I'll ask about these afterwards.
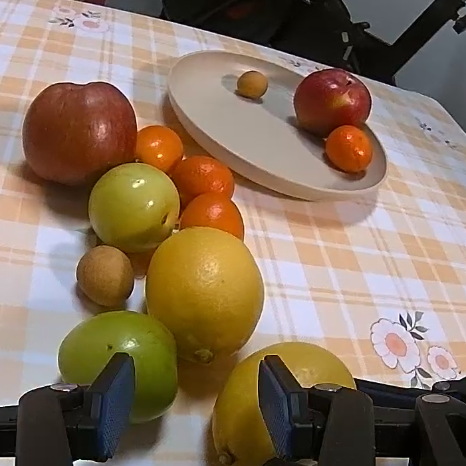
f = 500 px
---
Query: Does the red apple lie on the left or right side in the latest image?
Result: left
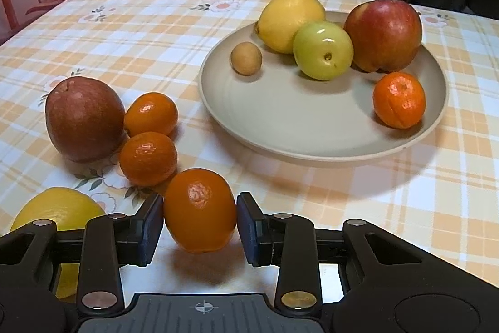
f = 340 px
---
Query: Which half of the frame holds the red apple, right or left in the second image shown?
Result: right
